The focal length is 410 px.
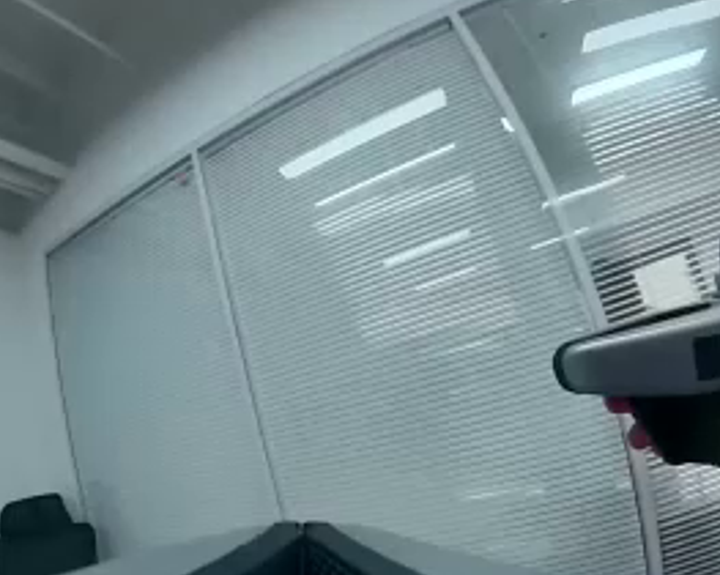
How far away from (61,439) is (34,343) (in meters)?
0.576

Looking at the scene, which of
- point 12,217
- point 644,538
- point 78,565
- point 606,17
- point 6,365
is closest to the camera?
point 644,538

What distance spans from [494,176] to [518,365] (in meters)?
0.575

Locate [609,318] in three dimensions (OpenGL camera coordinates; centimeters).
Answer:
(70.0, -7.8, -109.6)

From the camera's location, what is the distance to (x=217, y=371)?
146.7cm

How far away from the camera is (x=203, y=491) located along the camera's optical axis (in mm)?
1413

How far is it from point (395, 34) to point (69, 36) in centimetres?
212.8

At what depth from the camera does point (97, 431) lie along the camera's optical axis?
1616mm

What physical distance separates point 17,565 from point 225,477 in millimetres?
1172

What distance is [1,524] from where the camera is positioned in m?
1.285

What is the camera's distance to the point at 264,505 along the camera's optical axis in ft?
4.375

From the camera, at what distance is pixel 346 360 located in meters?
1.324

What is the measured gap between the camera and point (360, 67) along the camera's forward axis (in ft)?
4.811

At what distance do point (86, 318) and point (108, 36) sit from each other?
5.660ft

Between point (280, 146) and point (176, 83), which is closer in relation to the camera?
point (280, 146)

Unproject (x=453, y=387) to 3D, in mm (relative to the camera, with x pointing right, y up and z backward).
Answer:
(283, -296, -1216)

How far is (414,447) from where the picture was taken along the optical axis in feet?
4.004

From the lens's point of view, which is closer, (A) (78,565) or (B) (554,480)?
(B) (554,480)

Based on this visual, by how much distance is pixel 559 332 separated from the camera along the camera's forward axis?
1150 mm

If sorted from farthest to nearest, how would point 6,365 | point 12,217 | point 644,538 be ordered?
point 12,217, point 6,365, point 644,538

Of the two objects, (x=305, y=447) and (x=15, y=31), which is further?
(x=15, y=31)

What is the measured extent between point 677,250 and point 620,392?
1194 millimetres

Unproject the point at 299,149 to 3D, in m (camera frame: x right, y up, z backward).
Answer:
(-0.214, 0.515, -1.490)
